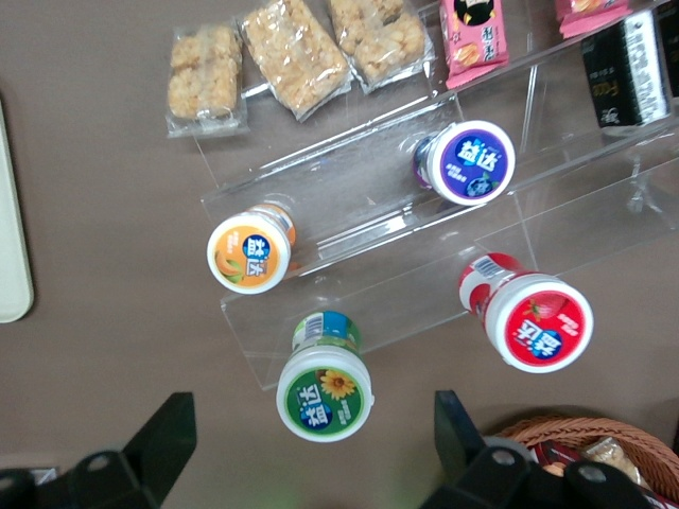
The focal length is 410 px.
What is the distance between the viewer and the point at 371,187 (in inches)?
17.00

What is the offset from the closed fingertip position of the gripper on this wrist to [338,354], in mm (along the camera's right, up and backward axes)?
(7, -3, -76)

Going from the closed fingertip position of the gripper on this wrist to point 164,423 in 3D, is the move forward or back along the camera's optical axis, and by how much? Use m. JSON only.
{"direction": "back", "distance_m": 0.038}

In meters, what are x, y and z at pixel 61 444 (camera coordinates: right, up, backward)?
(-0.345, -0.232, -0.493)

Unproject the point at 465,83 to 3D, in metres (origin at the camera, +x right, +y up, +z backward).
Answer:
(0.106, 0.150, -0.355)

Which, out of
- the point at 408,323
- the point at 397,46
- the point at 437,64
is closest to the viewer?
the point at 408,323

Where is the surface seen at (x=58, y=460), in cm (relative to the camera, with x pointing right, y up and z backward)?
(-35.1, -25.3, -49.8)

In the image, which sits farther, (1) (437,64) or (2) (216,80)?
(1) (437,64)

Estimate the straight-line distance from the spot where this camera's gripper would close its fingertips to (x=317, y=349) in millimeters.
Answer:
79

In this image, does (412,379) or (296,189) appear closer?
(296,189)

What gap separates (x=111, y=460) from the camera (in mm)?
98

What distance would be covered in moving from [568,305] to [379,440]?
35.3cm

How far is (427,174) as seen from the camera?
1.008ft

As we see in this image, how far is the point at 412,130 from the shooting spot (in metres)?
0.41

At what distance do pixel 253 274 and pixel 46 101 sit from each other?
0.33m

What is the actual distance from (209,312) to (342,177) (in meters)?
0.21

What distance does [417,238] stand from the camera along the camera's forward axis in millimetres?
296

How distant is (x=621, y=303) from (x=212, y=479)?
1.760 ft

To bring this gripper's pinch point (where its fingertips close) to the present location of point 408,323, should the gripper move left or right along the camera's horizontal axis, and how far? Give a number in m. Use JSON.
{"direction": "right", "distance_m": 0.059}

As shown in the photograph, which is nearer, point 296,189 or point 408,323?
point 408,323

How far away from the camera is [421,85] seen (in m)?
0.41

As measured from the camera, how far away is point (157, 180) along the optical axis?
1.413 feet

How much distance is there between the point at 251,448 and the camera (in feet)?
1.64

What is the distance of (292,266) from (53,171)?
12.16 inches

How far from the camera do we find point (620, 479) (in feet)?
0.29

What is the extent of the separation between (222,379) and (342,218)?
236mm

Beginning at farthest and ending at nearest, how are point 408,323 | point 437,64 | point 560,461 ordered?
1. point 560,461
2. point 437,64
3. point 408,323
